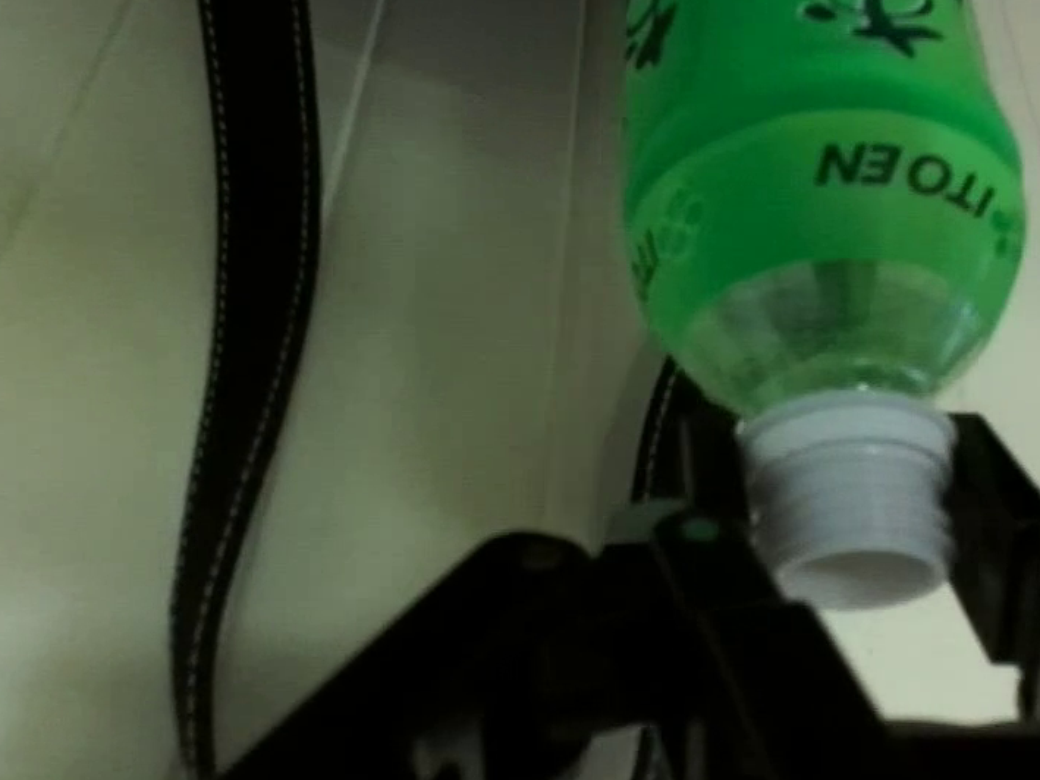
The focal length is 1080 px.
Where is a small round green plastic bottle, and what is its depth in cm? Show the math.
Location: (825, 204)
Endpoints: (627, 222), (1024, 222)
Apparent span = 1024 - 627 = 397 px
Actual span ≈ 6.1 cm
Distance = focal length × actual span / apparent span = 1080 × 6.1 / 397 = 16.6 cm
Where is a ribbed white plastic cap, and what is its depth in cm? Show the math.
Location: (844, 449)
Endpoints: (847, 392), (847, 609)
Apparent span = 609 - 392 = 217 px
Actual span ≈ 3.1 cm
Distance = focal length × actual span / apparent span = 1080 × 3.1 / 217 = 15.4 cm
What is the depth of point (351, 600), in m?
0.29
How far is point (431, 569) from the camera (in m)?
0.30
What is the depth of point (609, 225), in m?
0.41
